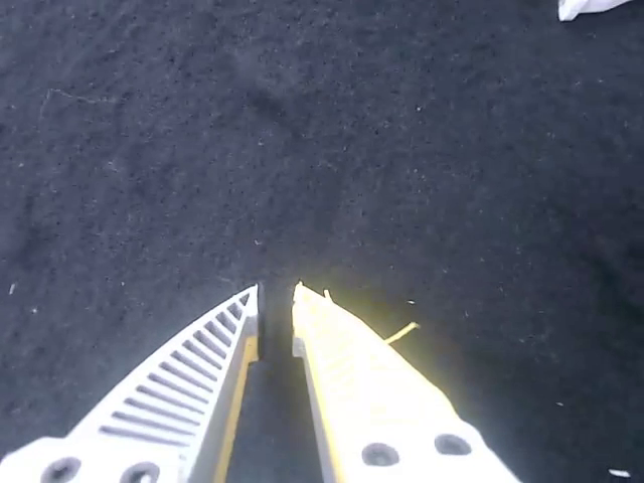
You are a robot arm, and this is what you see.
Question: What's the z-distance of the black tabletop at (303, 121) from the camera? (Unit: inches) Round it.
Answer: Its depth is about 6 inches.

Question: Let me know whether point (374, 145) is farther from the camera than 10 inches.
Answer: No

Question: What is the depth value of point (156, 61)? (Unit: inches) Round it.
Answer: About 6 inches from the camera.

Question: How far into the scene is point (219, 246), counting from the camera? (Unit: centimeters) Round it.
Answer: Maybe 15 centimeters.

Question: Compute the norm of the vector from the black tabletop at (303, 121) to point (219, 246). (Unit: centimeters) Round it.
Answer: It comes to 5 centimeters.

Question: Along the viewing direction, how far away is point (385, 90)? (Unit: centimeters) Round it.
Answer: 15 centimeters.

